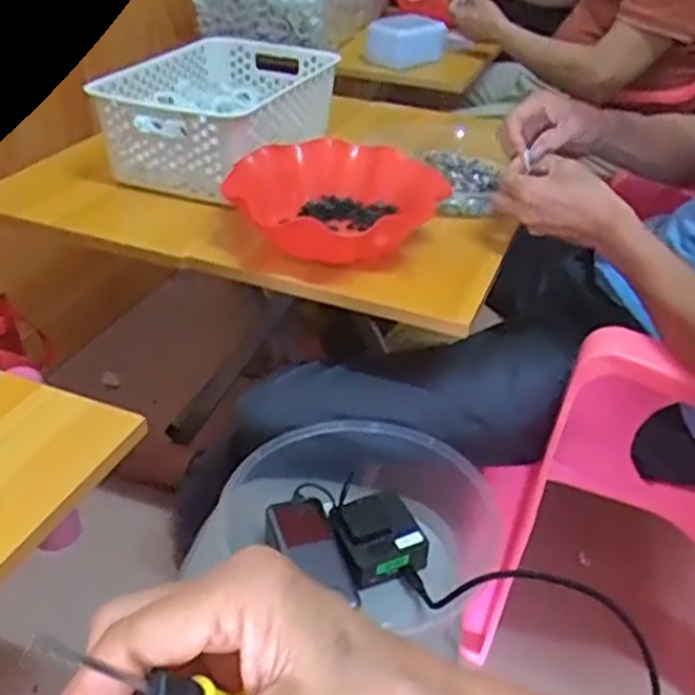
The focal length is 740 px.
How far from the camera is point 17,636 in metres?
0.971

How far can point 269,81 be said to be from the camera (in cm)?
106.1

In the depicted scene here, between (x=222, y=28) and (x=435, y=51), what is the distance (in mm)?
423

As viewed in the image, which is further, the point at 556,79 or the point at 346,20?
the point at 346,20

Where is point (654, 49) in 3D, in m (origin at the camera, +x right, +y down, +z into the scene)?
(0.535, -0.519, 1.289)

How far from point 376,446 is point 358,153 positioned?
0.344 m

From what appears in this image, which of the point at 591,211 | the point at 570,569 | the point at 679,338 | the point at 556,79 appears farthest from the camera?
the point at 556,79

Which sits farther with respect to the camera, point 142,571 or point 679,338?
point 142,571

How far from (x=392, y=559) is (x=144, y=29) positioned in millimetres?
1241

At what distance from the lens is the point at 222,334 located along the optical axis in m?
1.346

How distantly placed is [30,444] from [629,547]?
0.808m

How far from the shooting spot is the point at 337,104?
129.6cm

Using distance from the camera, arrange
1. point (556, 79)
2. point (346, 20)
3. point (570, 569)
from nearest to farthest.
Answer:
point (570, 569)
point (556, 79)
point (346, 20)

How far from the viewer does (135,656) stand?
0.201m

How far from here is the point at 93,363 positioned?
1351mm

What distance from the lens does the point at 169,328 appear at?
1346 mm

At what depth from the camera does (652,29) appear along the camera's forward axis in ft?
4.017

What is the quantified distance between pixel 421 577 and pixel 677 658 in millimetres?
578

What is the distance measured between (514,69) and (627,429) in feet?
3.360

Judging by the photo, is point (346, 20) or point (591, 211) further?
point (346, 20)

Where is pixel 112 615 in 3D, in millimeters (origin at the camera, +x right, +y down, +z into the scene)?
(-72, 82, 227)

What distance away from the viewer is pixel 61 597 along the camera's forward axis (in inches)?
40.04

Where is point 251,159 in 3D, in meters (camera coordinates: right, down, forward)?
(-0.105, -0.206, 0.808)
